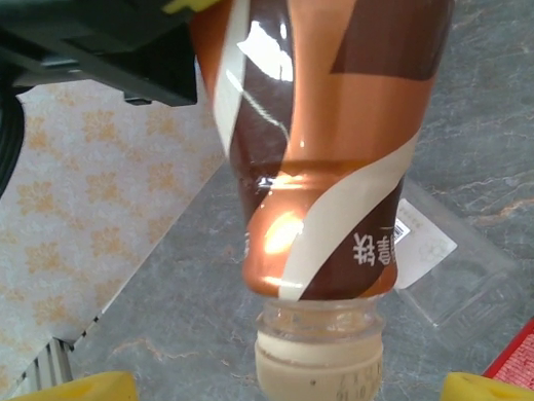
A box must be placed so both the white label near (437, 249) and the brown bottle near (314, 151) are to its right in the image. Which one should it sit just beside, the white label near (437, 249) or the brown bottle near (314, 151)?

the brown bottle

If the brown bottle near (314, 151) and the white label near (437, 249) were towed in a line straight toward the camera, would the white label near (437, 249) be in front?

no

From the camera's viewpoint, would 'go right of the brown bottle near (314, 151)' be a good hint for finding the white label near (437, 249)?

yes

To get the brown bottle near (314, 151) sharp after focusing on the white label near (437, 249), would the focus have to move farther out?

no

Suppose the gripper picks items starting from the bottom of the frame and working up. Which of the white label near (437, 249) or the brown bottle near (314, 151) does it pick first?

the white label

